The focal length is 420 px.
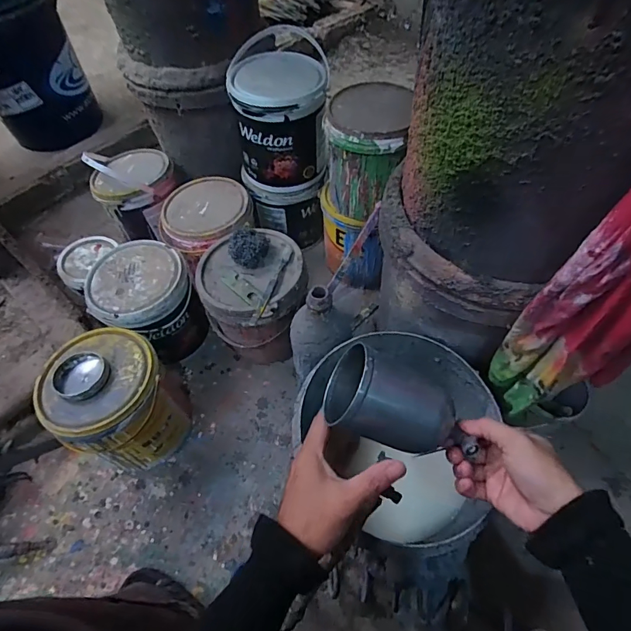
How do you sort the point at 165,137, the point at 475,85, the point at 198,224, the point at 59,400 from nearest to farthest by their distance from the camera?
the point at 475,85, the point at 59,400, the point at 198,224, the point at 165,137

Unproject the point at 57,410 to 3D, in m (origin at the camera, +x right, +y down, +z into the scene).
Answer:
(-0.376, 0.139, 0.610)

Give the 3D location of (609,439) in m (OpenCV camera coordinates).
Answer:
(0.514, 0.217, 0.731)

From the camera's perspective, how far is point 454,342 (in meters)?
0.607

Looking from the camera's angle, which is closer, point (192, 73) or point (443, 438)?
point (443, 438)

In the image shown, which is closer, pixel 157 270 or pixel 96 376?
pixel 96 376

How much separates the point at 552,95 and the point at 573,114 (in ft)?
0.068

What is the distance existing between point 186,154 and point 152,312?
42.6 centimetres

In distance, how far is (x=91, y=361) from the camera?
2.110ft

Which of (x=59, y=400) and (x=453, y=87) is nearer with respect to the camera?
(x=453, y=87)

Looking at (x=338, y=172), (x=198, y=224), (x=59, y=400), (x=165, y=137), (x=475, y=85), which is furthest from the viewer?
(x=165, y=137)

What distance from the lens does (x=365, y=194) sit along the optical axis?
730 mm

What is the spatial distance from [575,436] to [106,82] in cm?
184.2

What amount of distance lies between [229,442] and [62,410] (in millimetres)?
287

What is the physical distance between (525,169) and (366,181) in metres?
0.384

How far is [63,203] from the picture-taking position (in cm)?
118.5

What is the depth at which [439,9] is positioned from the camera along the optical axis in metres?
0.335

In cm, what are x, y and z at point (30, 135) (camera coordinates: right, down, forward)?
(-86.1, -54.3, 126.1)

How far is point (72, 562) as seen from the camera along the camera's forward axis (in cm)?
68.5

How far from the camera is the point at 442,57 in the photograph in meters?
0.352

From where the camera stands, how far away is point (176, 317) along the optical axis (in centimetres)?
77.2

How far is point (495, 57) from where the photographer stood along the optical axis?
30.5cm

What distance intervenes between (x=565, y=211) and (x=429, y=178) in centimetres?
13.5
